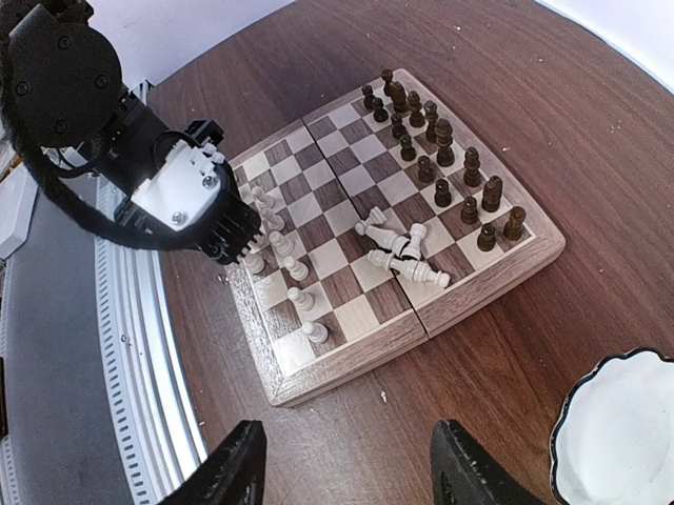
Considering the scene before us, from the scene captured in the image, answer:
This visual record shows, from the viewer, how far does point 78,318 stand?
0.42 meters

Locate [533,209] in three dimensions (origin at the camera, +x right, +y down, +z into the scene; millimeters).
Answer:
(167, -35, 281)

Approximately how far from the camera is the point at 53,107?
0.365 ft

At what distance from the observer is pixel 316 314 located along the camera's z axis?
29.9cm

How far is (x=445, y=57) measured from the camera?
42.5 centimetres

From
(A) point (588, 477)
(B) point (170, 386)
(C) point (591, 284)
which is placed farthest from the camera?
(B) point (170, 386)

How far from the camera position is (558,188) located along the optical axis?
30.6cm

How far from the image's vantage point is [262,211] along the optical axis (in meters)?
0.33

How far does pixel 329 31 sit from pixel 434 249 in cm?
45.4

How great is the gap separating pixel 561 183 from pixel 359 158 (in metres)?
0.21

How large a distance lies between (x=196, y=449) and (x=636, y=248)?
18.45 inches

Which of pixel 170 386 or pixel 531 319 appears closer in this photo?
pixel 531 319

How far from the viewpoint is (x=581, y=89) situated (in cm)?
34.5

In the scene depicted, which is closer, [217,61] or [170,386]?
[170,386]

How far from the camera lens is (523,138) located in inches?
13.39

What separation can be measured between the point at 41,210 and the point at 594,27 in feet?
3.66

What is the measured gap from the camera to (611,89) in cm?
33.3

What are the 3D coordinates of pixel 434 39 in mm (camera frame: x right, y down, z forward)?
(134, -307, 448)

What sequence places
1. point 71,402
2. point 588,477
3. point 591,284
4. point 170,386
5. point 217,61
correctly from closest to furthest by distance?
point 588,477 → point 591,284 → point 170,386 → point 71,402 → point 217,61

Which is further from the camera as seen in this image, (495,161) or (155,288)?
(155,288)

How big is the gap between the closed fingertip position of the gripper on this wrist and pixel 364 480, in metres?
0.21

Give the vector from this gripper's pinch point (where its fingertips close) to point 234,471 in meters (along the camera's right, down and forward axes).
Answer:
(-0.027, -0.003, -0.023)

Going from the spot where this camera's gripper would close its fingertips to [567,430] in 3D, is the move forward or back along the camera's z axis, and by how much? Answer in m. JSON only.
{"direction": "forward", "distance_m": 0.098}

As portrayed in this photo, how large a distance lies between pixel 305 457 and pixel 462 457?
0.804ft

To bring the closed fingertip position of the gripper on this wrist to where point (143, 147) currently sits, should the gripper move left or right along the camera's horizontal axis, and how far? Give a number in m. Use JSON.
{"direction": "left", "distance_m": 0.130}

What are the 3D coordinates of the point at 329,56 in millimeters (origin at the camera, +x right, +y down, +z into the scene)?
(-21, -297, 495)

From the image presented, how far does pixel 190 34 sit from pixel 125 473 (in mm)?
802
